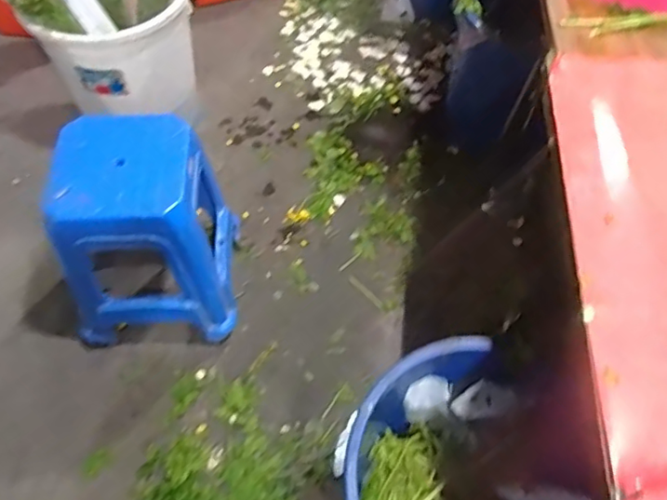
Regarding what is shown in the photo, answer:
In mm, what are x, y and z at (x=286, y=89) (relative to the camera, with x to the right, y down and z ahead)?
(-167, -564, 1992)

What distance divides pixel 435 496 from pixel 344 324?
55.1 cm

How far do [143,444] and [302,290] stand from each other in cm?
55.2

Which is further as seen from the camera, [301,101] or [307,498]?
[301,101]

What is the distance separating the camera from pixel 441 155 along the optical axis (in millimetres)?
1858

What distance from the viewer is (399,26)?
222.5cm

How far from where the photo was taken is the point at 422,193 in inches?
71.03

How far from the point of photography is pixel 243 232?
164.8 cm

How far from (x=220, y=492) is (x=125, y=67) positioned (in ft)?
3.524

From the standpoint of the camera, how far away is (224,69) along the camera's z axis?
201.5cm

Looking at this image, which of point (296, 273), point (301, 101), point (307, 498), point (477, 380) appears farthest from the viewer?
point (301, 101)

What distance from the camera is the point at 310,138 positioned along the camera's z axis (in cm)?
189.3

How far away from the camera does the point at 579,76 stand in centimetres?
95.9

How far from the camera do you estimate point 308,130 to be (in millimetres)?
1914

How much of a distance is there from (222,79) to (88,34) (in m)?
0.636

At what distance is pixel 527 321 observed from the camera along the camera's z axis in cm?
147.8

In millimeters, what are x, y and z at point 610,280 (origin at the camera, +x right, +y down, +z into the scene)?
(370, 41, 765)

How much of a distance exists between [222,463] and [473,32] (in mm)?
1231

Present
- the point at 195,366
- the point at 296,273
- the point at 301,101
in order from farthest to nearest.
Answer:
the point at 301,101
the point at 296,273
the point at 195,366

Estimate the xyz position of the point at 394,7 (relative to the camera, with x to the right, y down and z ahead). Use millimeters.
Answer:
(240, -946, 2211)

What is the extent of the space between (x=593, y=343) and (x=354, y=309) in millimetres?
863

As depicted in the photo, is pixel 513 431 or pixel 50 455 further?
pixel 50 455

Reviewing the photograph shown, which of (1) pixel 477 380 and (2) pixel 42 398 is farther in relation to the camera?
(2) pixel 42 398
